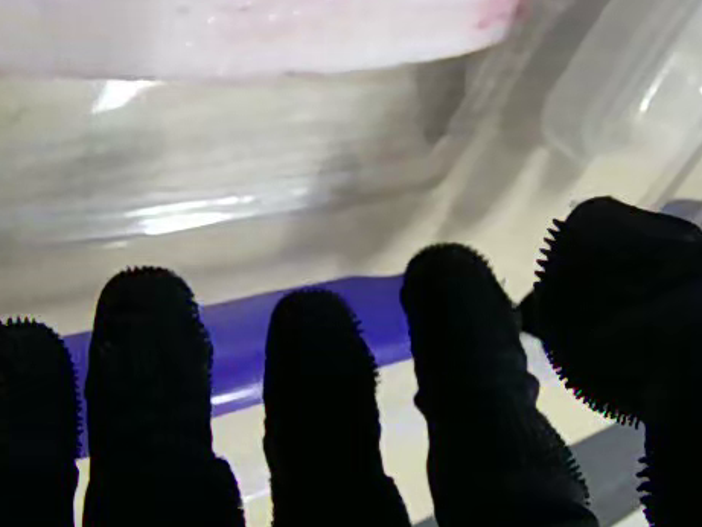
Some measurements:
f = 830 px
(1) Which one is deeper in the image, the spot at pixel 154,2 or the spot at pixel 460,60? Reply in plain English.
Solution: Of the two, the spot at pixel 460,60 and the spot at pixel 154,2, the farther is the spot at pixel 460,60.
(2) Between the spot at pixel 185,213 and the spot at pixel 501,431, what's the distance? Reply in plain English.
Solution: The straight-line distance between the spot at pixel 185,213 and the spot at pixel 501,431 is 11 cm.
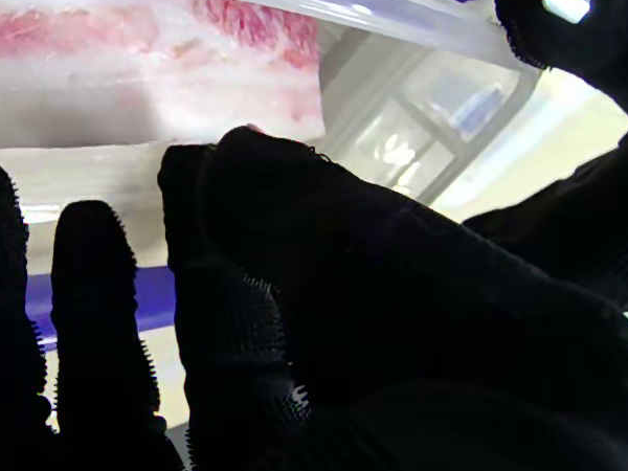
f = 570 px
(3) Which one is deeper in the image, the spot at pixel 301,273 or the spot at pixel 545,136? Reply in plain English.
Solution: Of the two, the spot at pixel 545,136 and the spot at pixel 301,273, the farther is the spot at pixel 545,136.
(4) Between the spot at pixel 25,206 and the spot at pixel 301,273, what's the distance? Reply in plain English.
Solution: The straight-line distance between the spot at pixel 25,206 and the spot at pixel 301,273 is 14 cm.
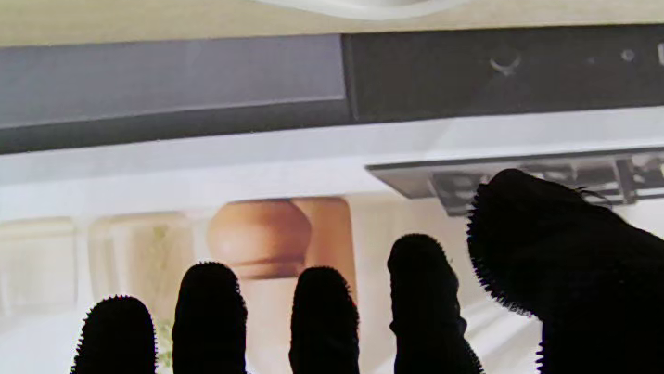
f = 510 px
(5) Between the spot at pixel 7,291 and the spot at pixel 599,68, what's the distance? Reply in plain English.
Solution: The straight-line distance between the spot at pixel 7,291 and the spot at pixel 599,68 is 49 cm.
